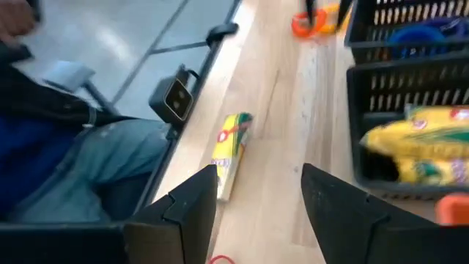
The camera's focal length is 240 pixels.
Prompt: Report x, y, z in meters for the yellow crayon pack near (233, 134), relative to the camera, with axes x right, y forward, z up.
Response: (-0.002, 0.244, -0.002)

